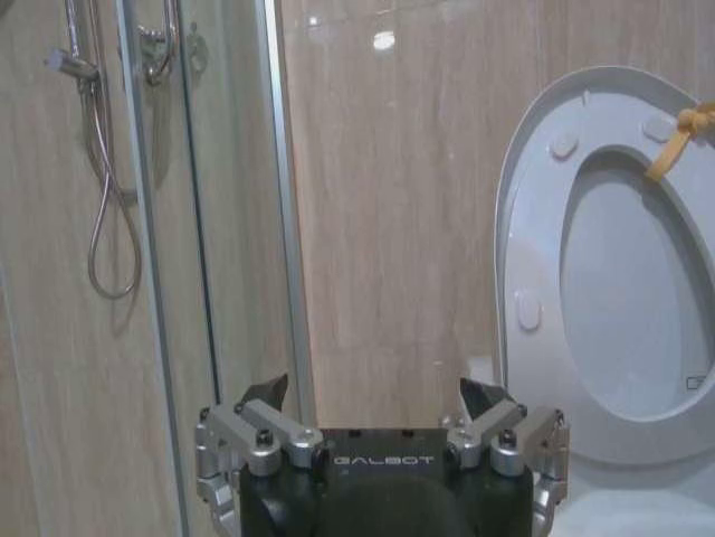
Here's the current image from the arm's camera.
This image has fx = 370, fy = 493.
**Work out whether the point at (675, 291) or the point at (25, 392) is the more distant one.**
point at (25, 392)

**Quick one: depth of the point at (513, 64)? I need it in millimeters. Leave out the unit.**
827

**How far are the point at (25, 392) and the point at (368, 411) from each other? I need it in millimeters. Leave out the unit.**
961

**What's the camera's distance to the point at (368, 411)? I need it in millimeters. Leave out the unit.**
920

